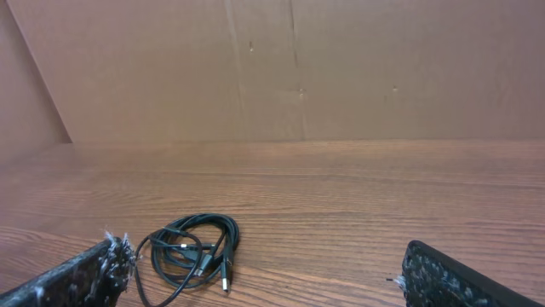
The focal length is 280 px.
Is the point at 464,141 less than 21 cm away from where the picture was taken? Write 1 for yes and 0 for no. 0
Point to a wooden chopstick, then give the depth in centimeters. No wooden chopstick visible
I need to know: is the point at 541,104 over 100 cm from the camera? Write 1 for yes and 0 for no. 0
Point to the plain tan cardboard wall, then give the depth in centimeters. 384,69, 54.0 cm
